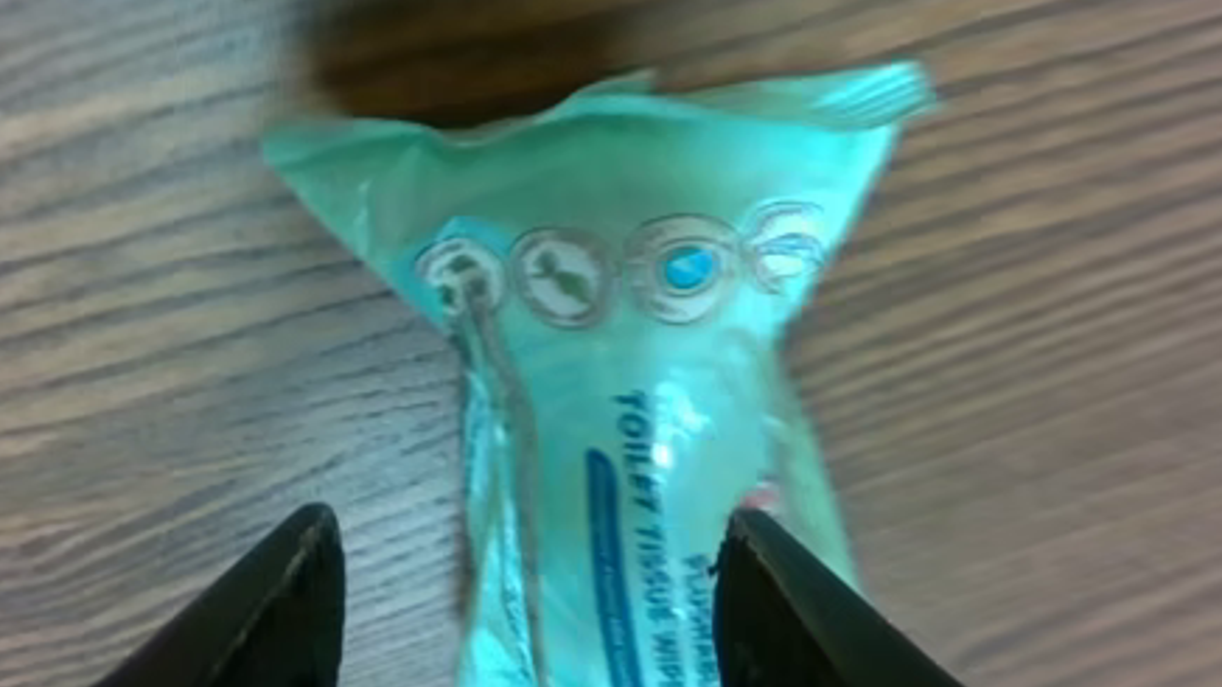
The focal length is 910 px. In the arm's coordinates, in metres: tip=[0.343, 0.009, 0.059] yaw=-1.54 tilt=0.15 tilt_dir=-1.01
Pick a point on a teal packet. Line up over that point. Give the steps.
Teal packet: pixel (603, 231)
Spot straight below the gripper: (496, 418)
Error right in the picture ≈ 0.014 m
Error up in the picture ≈ 0.025 m
Picture right, in the arm's axes = (cos(yaw), sin(yaw)) = (cos(-1.54), sin(-1.54)) = (0.031, -1.000)
Picture up, in the arm's axes = (-sin(yaw), cos(yaw)) = (1.000, 0.031)
Move = error right × picture right + error up × picture up = 0.014 × (0.031, -1.000) + 0.025 × (1.000, 0.031) = (0.025, -0.013) m
New position = tip + move = (0.343, 0.009) + (0.025, -0.013) = (0.368, -0.004) m
Length of the move = √(0.025² + (-0.013)²) = 0.028 m
Already lined up (within 0.02 m)? 0.028 ≥ 0.02, so no
